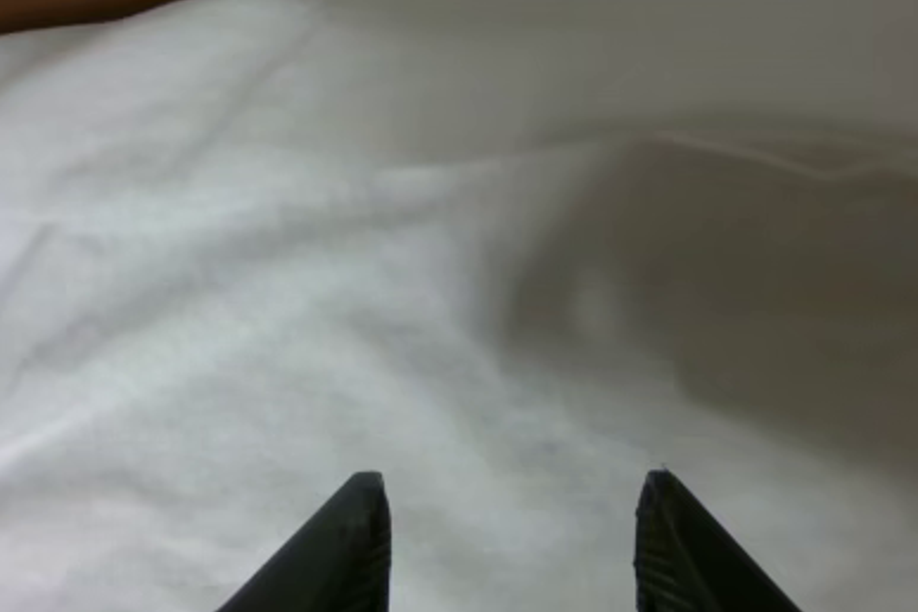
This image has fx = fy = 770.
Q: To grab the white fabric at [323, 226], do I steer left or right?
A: left
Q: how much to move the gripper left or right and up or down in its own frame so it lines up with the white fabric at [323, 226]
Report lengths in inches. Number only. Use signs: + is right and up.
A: [-1.3, 0.8]
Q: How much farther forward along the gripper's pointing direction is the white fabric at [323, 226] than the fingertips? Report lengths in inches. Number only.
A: 1.8
